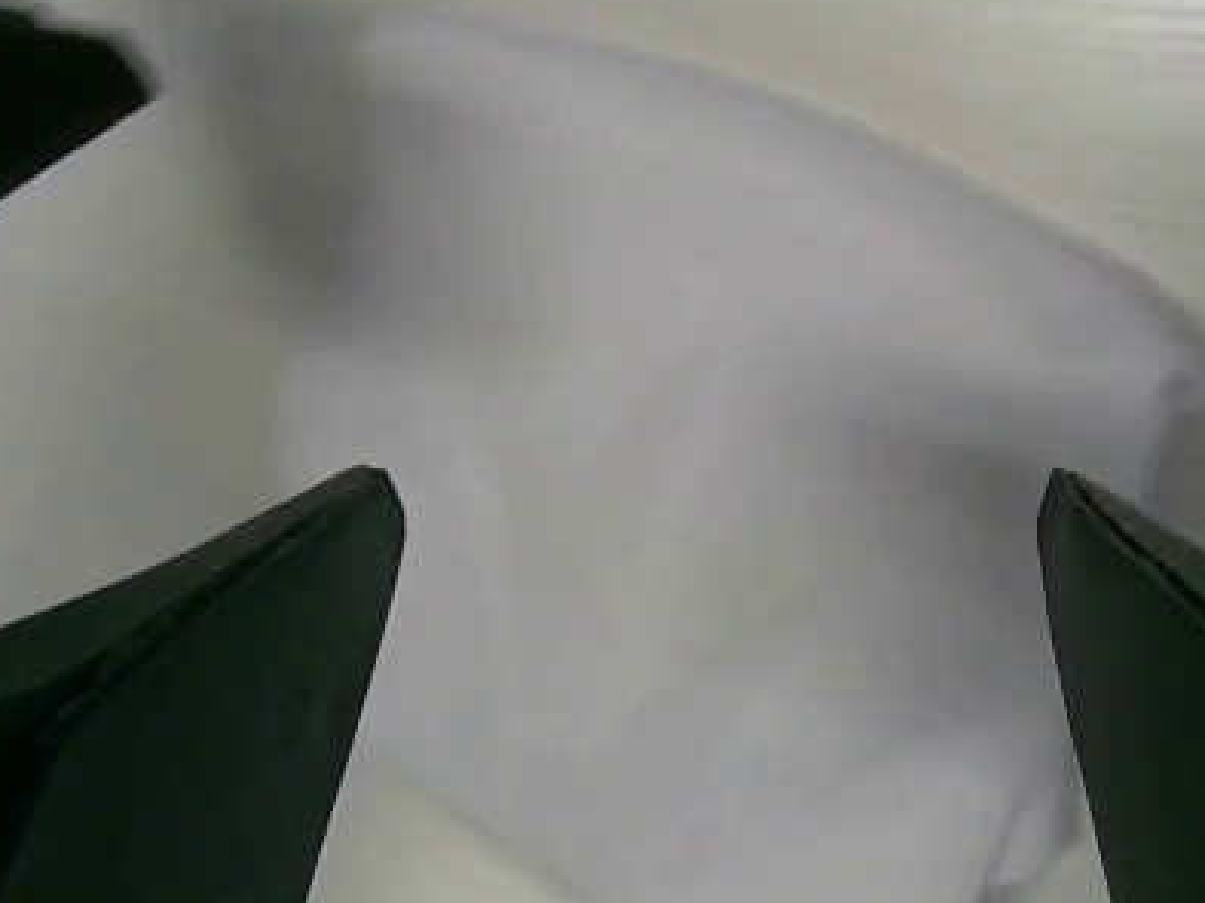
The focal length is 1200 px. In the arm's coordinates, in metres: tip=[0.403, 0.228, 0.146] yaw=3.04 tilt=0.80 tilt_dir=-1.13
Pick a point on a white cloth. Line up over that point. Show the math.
White cloth: pixel (717, 390)
Spot straight below the gripper: (1020, 321)
Offset right in the image ≈ -0.077 m
Offset up in the image ≈ -0.026 m
Image right, in the arm's axes = (cos(yaw), sin(yaw)) = (cos(3.04), sin(3.04)) = (-0.995, 0.101)
Image up, in the arm's axes = (-sin(yaw), cos(yaw)) = (-0.101, -0.995)
Move = offset right * image right + offset up * image up = -0.077 * (-0.995, 0.101) + (-0.026) * (-0.101, -0.995) = (0.079, 0.018) m
New position = tip + move = (0.403, 0.228) + (0.079, 0.018) = (0.482, 0.246) m
Length of the move = sqrt(0.079^2 + 0.018^2) = 0.081 m
Lined up to begin with (within 0.02 m)? 0.081 >= 0.02, so no
